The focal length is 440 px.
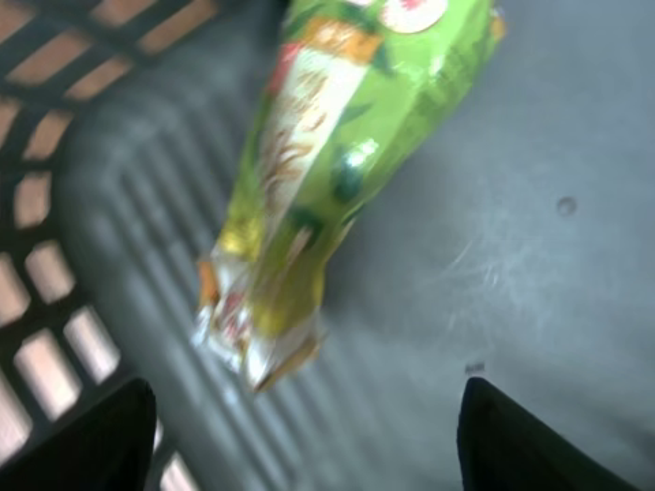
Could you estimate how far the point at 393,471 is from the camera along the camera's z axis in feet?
0.616

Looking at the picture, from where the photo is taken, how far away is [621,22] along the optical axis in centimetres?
15.2

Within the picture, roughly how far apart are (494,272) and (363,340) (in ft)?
0.187

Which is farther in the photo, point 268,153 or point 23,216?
point 23,216

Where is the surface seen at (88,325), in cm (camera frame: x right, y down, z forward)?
(-9.8, 3.3, 17.4)

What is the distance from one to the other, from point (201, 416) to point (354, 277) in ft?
0.306

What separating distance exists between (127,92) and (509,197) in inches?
5.95

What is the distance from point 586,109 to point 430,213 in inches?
2.47

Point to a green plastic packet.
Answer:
(311,177)

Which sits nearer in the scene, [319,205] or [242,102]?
[319,205]

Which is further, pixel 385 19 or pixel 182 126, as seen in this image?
pixel 182 126

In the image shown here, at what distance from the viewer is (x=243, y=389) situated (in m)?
0.191

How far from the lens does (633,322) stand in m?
0.168

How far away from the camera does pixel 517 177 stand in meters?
0.165

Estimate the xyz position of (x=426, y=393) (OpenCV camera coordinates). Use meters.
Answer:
(0.039, 0.060, 0.181)

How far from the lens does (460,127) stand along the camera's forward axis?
0.164 meters

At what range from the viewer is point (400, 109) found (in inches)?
4.12

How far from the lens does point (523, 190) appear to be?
0.541ft
